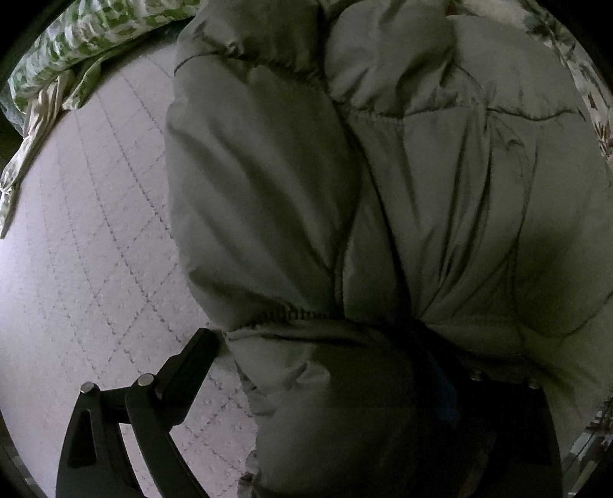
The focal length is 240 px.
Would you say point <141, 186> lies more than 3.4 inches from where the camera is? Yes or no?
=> yes
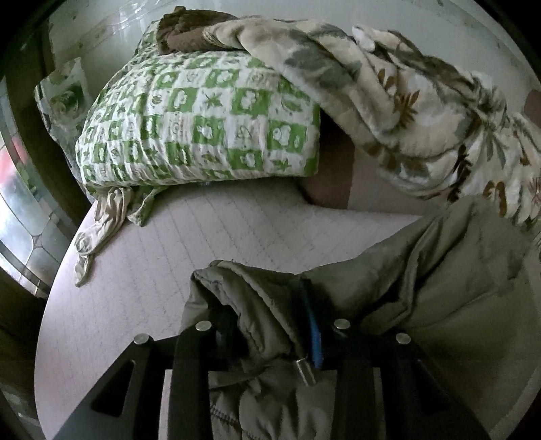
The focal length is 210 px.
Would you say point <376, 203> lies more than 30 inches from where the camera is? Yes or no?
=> no
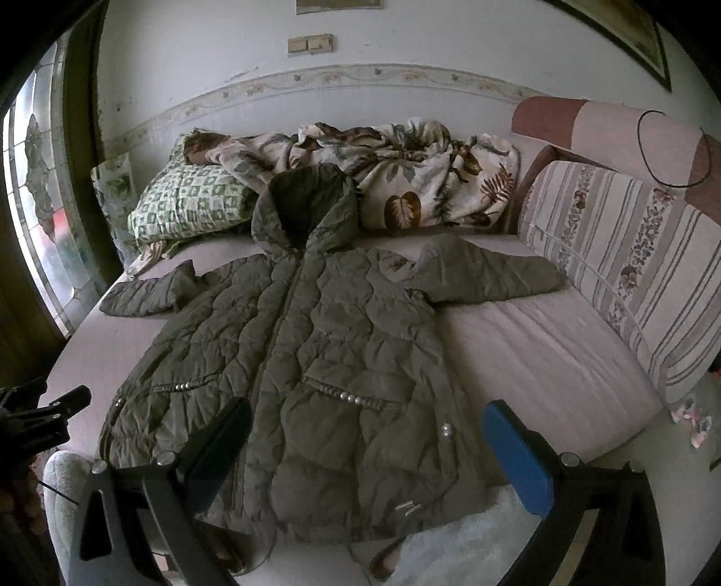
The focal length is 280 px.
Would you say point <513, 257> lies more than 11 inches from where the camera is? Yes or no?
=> yes
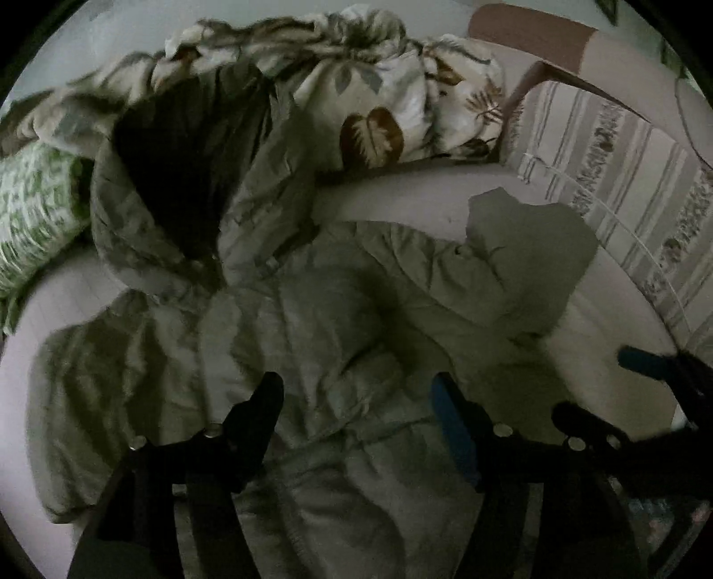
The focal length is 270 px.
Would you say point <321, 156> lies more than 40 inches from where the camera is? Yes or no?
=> no
